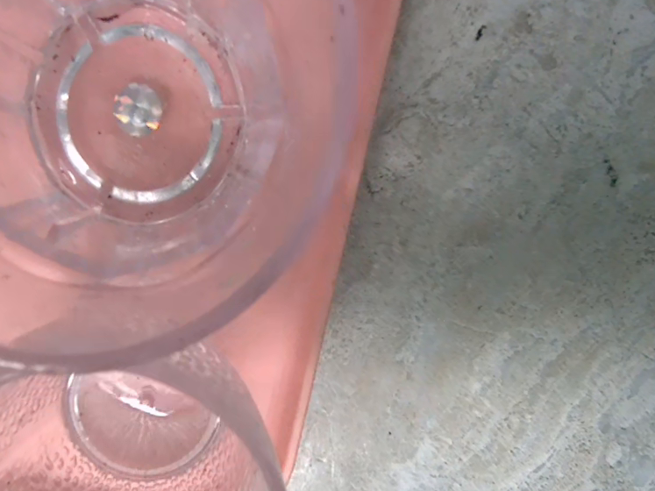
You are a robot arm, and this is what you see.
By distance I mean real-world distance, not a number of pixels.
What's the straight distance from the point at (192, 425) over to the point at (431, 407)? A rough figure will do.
Approximately 3 in
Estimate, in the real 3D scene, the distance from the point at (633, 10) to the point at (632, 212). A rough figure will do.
Approximately 2 in
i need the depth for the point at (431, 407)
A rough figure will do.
Approximately 8 in
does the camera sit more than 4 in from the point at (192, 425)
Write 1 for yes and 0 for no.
1
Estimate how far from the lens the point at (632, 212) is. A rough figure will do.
Approximately 8 in
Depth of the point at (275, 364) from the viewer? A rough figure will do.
Approximately 7 in
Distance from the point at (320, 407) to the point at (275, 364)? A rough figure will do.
Approximately 1 in
